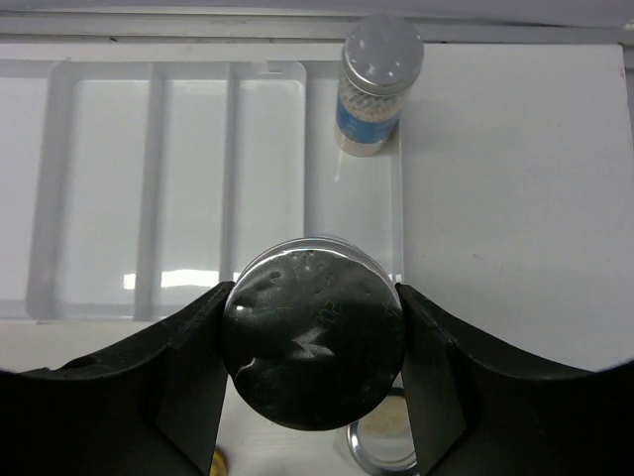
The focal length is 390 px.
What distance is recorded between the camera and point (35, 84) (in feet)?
1.41

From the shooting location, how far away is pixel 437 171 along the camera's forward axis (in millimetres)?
420

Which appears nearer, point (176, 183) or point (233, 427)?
point (233, 427)

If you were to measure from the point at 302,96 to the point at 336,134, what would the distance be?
0.06m

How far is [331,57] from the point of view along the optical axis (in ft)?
1.43

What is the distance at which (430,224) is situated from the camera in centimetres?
41.2

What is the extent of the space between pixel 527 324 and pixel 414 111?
25.5cm

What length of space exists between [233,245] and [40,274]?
199mm

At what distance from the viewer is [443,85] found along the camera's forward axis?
43.4cm

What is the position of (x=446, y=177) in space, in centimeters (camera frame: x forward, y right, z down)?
(41.9, 14.3, -6.4)

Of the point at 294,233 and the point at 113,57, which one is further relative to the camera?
the point at 113,57

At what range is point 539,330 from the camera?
1.298 ft

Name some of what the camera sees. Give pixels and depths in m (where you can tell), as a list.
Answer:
- white tray (109, 178): 0.413 m
- black-capped jar (312, 342): 0.114 m
- blue-labelled clear bottle (374, 83)

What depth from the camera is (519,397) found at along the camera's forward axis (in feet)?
0.17

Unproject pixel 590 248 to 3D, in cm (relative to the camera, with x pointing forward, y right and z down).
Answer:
(40.8, 29.3, 1.3)

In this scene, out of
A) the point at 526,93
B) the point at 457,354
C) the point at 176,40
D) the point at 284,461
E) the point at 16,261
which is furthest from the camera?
the point at 176,40

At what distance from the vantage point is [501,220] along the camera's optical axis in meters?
0.41

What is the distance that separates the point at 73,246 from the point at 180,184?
12.7 centimetres
